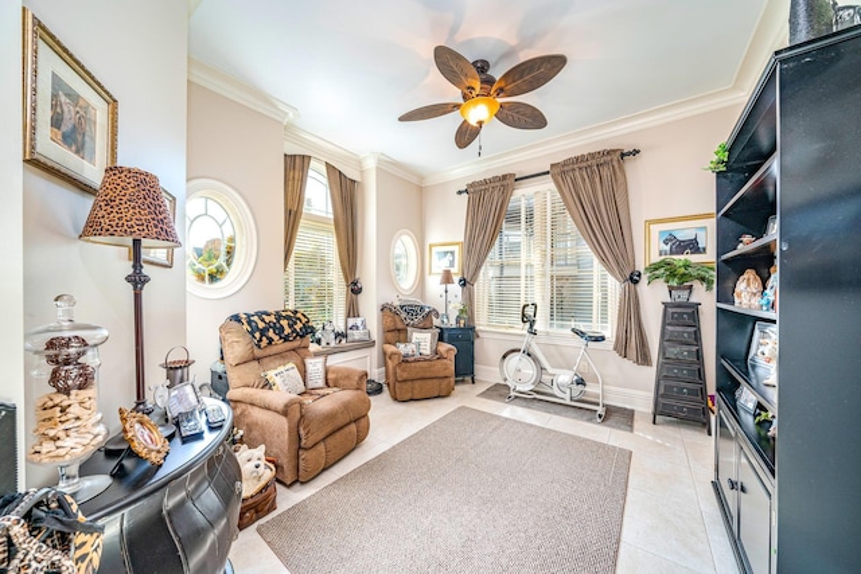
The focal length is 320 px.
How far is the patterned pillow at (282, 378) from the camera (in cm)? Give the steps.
Opposite edges: (270, 387), (301, 375)
Real size ≈ 27.1 cm
Apparent size = √((301 − 270)² + (387 − 375)²) = 33 px
Depth = focal length × real size ÷ apparent size = 320 × 27.1 ÷ 33 = 262.8 cm
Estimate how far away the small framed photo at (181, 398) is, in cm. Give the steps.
Opposite edges: (166, 408), (198, 394)
Real size ≈ 13.5 cm
Apparent size = √((198 − 166)² + (408 − 394)²) = 35 px
Depth = focal length × real size ÷ apparent size = 320 × 13.5 ÷ 35 = 123.4 cm
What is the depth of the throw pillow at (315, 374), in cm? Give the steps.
Opposite edges: (314, 356), (314, 389)
Real size ≈ 29.5 cm
Apparent size = 389 − 356 = 33 px
Depth = focal length × real size ÷ apparent size = 320 × 29.5 ÷ 33 = 286.1 cm
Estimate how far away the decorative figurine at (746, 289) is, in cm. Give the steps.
Opposite edges: (748, 268), (748, 309)
Real size ≈ 22.5 cm
Apparent size = 309 − 268 = 41 px
Depth = focal length × real size ÷ apparent size = 320 × 22.5 ÷ 41 = 175.6 cm
